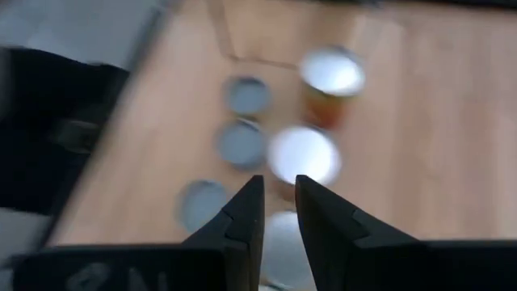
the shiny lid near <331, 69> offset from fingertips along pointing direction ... 212 mm.
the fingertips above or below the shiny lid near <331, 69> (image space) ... Below.
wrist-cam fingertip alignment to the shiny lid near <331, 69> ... 69 mm to the right; 32 mm up.
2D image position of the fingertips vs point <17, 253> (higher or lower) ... Higher.
